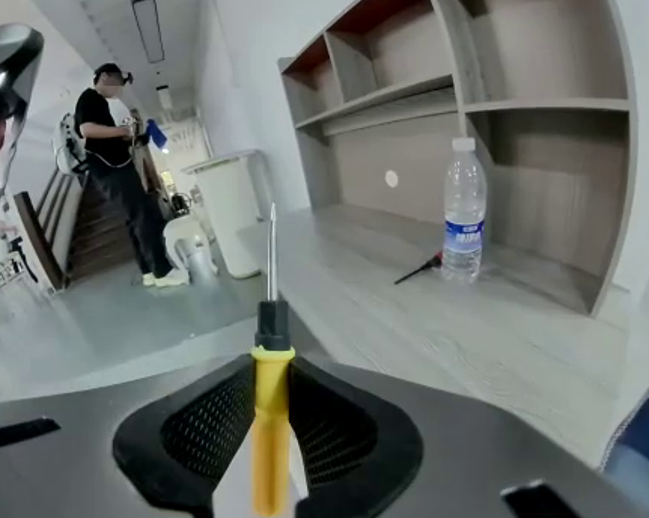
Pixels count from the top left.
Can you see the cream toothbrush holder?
no
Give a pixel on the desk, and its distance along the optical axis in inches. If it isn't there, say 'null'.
(437, 339), 11.1 inches
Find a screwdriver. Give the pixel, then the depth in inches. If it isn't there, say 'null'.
(268, 431), 3.8 inches
